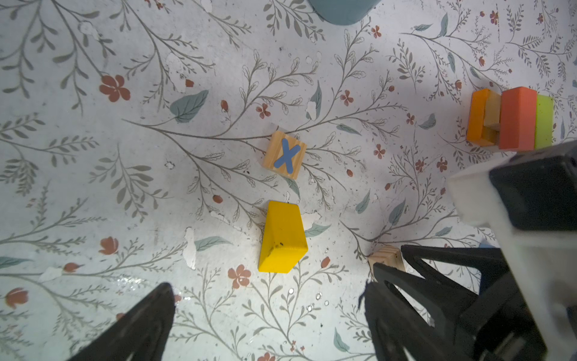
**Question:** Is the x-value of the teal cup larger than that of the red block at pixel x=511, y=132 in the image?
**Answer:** no

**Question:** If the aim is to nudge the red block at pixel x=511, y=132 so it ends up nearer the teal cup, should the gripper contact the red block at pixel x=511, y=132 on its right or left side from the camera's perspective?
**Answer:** right

